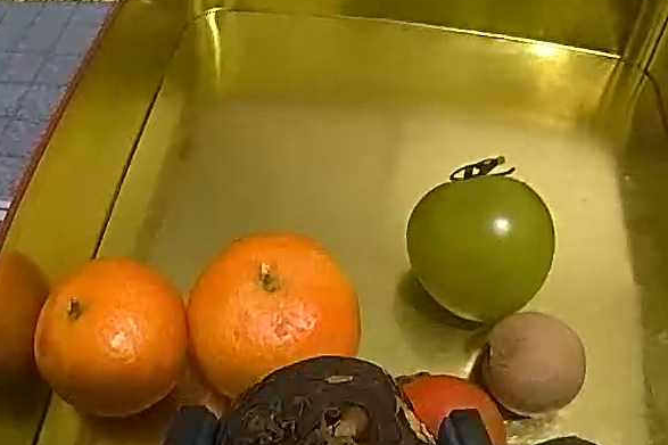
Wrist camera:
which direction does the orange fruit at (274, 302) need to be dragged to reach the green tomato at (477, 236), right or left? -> right
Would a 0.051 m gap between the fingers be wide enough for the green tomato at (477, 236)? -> yes
